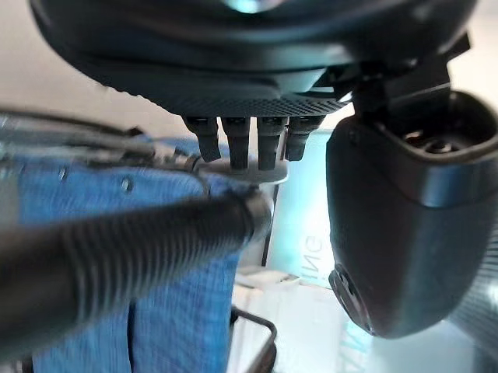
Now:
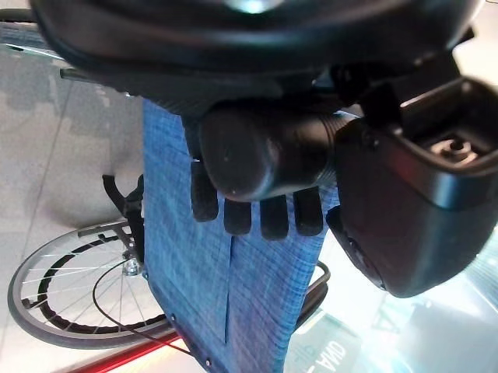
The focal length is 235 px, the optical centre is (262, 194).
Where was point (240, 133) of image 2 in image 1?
moved
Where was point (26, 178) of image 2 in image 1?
out of view
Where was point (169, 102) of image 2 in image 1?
on the gripper
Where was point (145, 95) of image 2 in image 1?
on the gripper
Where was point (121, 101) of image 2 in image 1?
[1, 174]
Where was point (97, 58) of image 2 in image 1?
on the gripper
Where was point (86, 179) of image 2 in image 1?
out of view
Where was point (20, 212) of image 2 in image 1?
out of view
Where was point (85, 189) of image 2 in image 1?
out of view
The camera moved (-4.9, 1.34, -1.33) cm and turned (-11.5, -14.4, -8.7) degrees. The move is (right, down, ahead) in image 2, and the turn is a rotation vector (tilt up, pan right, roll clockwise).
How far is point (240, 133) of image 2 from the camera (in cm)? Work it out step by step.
In image 1: it moved, so can't triangulate
Depth ≈ 6.7 cm
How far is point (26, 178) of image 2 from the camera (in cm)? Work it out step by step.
In image 1: out of view, so can't triangulate
Depth ≈ 59.9 cm
